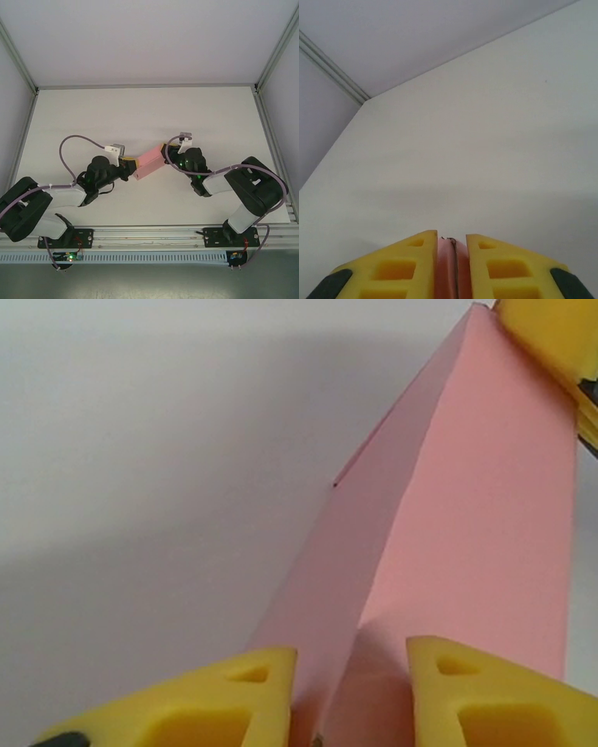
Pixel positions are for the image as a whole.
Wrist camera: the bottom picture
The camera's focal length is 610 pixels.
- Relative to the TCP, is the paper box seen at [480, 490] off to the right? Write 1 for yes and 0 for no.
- 1
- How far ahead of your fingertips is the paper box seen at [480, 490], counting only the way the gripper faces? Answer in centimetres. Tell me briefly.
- The paper box seen at [480, 490] is 4.7 cm ahead.
